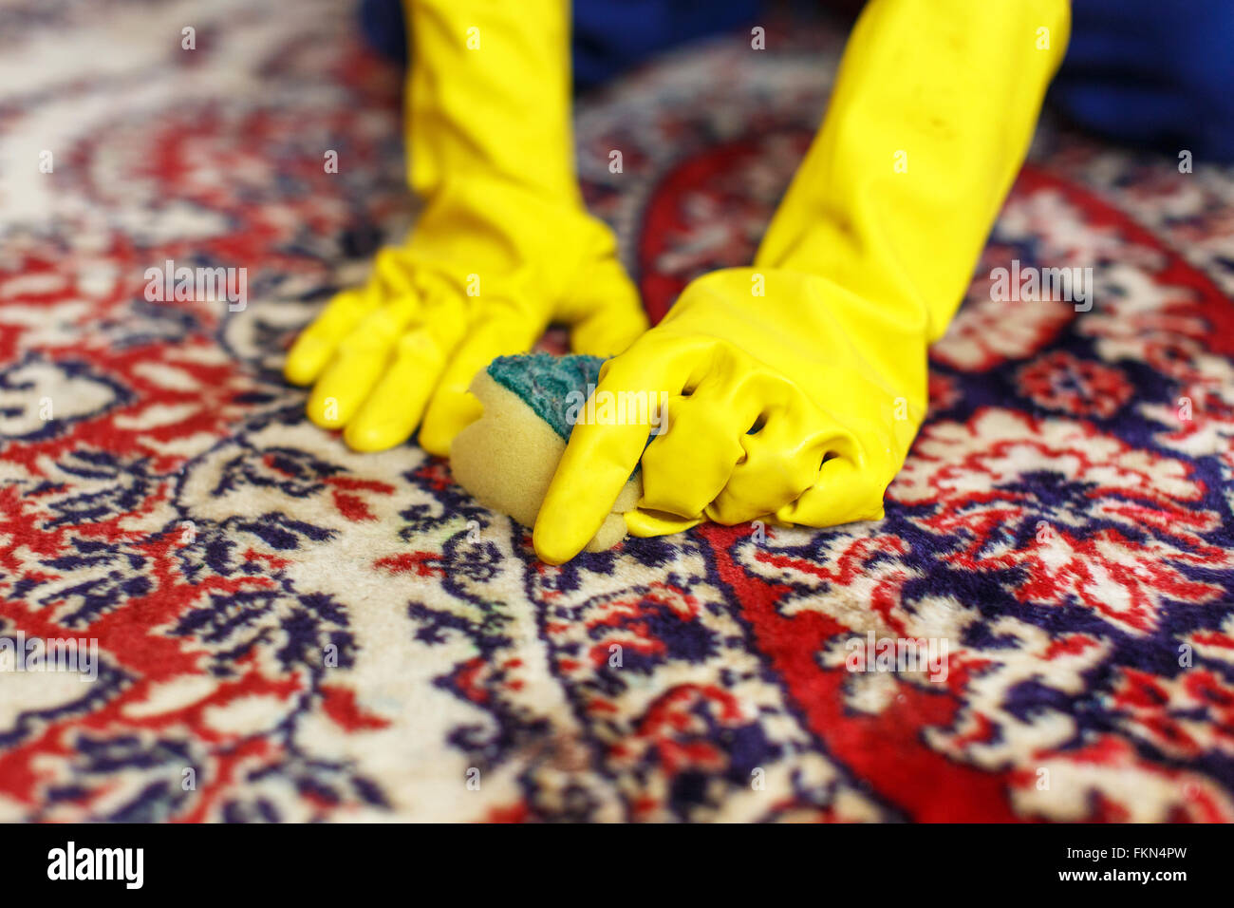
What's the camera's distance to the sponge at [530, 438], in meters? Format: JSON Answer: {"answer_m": 0.623}
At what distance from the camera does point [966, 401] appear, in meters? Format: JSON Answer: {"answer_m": 0.757}
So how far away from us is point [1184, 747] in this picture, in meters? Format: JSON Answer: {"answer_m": 0.550}
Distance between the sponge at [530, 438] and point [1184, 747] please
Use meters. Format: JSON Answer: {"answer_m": 0.270}
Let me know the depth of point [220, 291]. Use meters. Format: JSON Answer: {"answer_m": 0.853}
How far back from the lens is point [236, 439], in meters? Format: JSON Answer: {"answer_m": 0.706}
